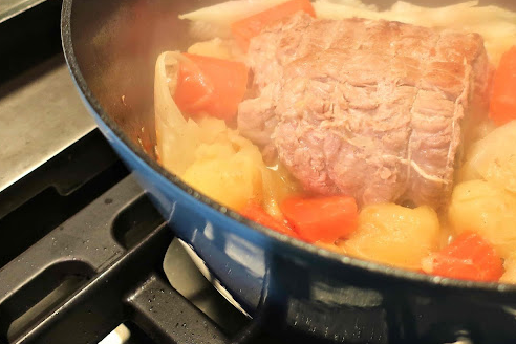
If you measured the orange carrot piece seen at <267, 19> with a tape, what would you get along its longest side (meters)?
0.051

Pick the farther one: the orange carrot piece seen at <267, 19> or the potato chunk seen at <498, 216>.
orange carrot piece

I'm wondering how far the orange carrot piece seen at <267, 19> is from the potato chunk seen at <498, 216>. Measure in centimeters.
19.8

